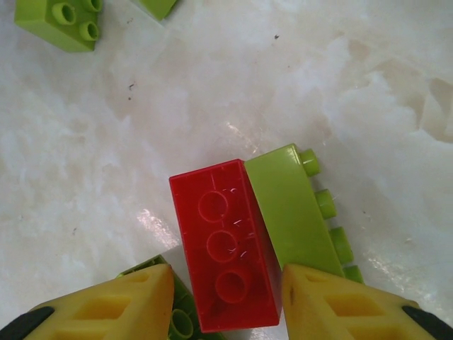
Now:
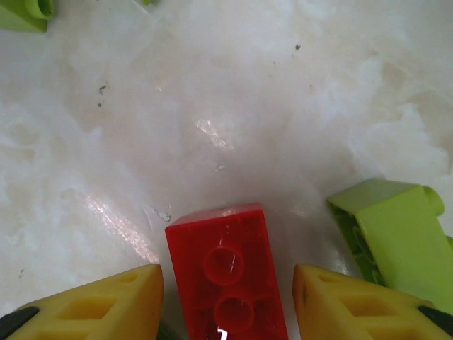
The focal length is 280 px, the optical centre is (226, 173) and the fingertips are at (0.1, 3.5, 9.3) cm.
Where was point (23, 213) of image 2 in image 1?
[76, 184]
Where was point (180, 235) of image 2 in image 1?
[180, 183]
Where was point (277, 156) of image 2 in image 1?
[263, 126]
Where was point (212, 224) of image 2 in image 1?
[204, 172]
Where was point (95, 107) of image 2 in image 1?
[126, 100]
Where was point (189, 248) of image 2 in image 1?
[187, 193]
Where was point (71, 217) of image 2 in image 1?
[109, 186]
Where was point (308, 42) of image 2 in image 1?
[285, 32]
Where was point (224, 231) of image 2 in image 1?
[213, 178]
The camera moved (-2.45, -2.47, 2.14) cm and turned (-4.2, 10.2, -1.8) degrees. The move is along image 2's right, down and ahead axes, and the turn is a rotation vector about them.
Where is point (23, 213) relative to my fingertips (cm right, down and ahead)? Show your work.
Same point in image 1: (76, 184)
Lens distortion: small
Corrected for the turn = (76, 184) rotated by (4.2, -10.2, 1.8) degrees = (4, 157)
Shift in y = 157 − 213 = -56 px
Pixels from centre = 157 − 173 = -16 px
Depth = (focal length × move down − pixels from centre × move ahead) / shift = (280 × (-2.47) − (-16) × 2.14) / (-56) = (-691.6 − (-34.24)) / (-56) = -657.36 / (-56) = 11.7 cm
Right of the camera = (x − centre x) × depth / focal length = (23 − 226) × 11.7 / 280 = -8.5 cm
Down from the camera = (y − centre y) × depth / focal length = (213 − 173) × 11.7 / 280 = 1.7 cm
From the fingertips = (right, down, depth) − fingertips = (-8.5, 1.7, 11.7) − (0.1, 3.5, 9.3) = (-8.6, -1.8, 2.4) cm
Between the fingers? no
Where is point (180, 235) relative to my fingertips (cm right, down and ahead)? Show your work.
Same point in image 1: (180, 183)
Lens distortion: small
Corrected for the turn = (180, 183) rotated by (4.2, -10.2, 1.8) degrees = (127, 160)
Shift in y = 160 − 235 = -75 px
Pixels from centre = 160 − 173 = -13 px
Depth = (focal length × move down − pixels from centre × move ahead) / shift = (280 × (-2.47) − (-13) × 2.14) / (-75) = (-691.6 − (-27.82)) / (-75) = -663.78 / (-75) = 8.9 cm
Right of the camera = (x − centre x) × depth / focal length = (180 − 226) × 8.9 / 280 = -1.5 cm
Down from the camera = (y − centre y) × depth / focal length = (235 − 173) × 8.9 / 280 = 2.0 cm
From the fingertips = (right, down, depth) − fingertips = (-1.5, 2.0, 8.9) − (0.1, 3.5, 9.3) = (-1.6, -1.5, -0.4) cm
Between the fingers? maybe
